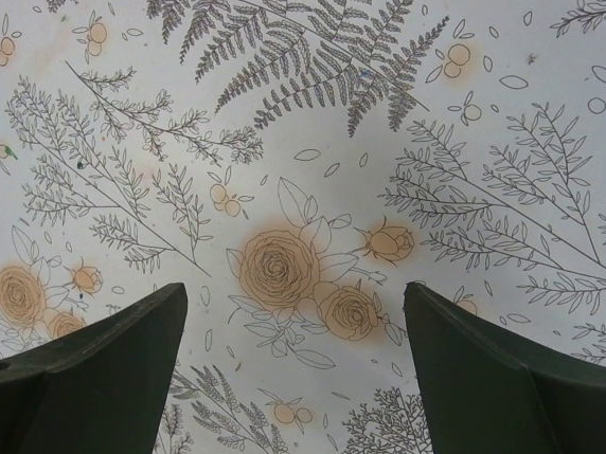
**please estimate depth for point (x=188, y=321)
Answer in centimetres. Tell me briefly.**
Point (x=188, y=321) lies at roughly 22.3 centimetres from the camera.

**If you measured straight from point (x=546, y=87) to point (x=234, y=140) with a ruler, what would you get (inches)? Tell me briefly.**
The straight-line distance between point (x=546, y=87) and point (x=234, y=140) is 5.3 inches.

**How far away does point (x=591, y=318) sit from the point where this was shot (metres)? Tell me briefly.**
Point (x=591, y=318) sits 0.172 metres from the camera.

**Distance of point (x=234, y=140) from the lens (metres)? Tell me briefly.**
Measured from the camera, point (x=234, y=140) is 0.203 metres away.

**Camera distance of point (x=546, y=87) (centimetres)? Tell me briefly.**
In this image, the depth of point (x=546, y=87) is roughly 16.7 centimetres.

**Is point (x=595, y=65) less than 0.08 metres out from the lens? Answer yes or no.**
no

